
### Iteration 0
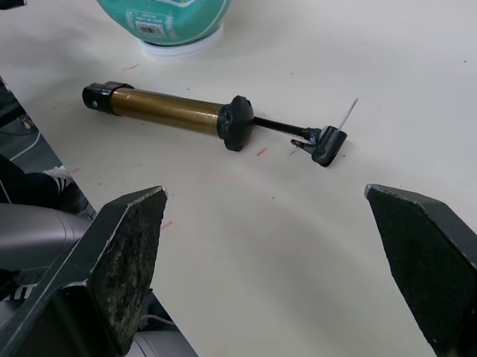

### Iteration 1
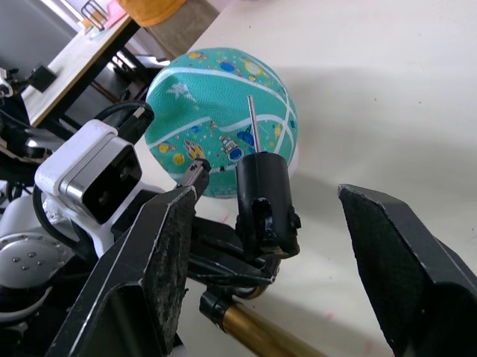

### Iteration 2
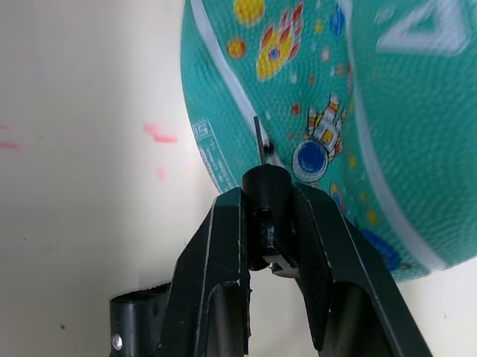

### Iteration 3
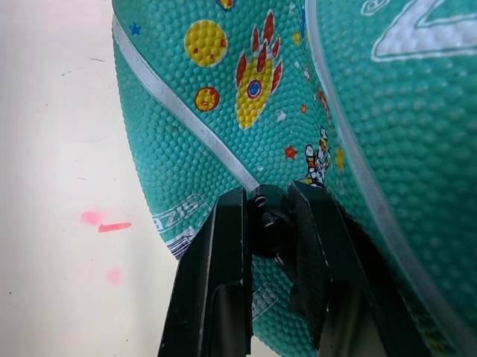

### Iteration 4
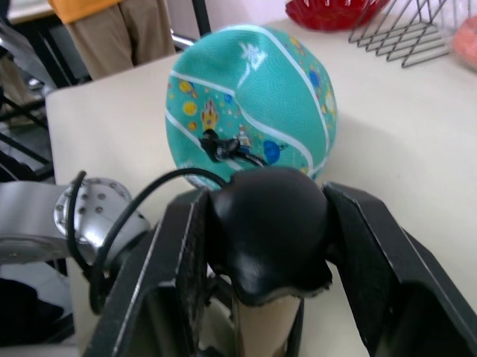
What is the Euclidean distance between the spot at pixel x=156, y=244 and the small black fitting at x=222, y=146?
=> 191 mm
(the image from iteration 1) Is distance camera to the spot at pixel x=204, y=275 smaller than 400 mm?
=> yes
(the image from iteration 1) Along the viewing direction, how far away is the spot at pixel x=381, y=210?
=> 75 mm
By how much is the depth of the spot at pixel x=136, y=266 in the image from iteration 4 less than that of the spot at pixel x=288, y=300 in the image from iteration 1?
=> 204 mm
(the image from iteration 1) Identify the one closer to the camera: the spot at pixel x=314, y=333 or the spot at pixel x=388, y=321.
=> the spot at pixel x=388, y=321
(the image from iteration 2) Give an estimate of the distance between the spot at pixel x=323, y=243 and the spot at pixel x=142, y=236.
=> 134 mm
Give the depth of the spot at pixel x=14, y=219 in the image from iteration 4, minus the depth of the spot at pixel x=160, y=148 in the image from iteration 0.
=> -51 mm
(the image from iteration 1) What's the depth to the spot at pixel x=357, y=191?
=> 91 mm
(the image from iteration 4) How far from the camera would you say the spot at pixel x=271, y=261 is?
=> 74 mm
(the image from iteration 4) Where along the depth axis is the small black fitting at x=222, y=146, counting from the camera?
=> 251 mm
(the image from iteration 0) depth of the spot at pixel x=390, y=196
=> 85 mm
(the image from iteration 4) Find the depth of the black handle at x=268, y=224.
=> 78 mm
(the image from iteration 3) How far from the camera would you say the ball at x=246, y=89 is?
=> 106 mm
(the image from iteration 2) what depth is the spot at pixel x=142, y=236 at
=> 173 mm
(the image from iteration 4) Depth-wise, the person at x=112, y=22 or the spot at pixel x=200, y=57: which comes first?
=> the spot at pixel x=200, y=57
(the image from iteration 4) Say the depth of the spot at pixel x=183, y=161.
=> 278 mm
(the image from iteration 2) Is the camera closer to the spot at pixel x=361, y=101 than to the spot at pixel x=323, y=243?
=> no
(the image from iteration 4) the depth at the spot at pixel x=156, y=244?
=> 64 mm
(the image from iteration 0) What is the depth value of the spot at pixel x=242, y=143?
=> 244 mm
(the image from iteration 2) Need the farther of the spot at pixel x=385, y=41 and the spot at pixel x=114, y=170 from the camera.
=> the spot at pixel x=114, y=170
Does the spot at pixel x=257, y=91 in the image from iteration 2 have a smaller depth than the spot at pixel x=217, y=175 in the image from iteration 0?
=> yes
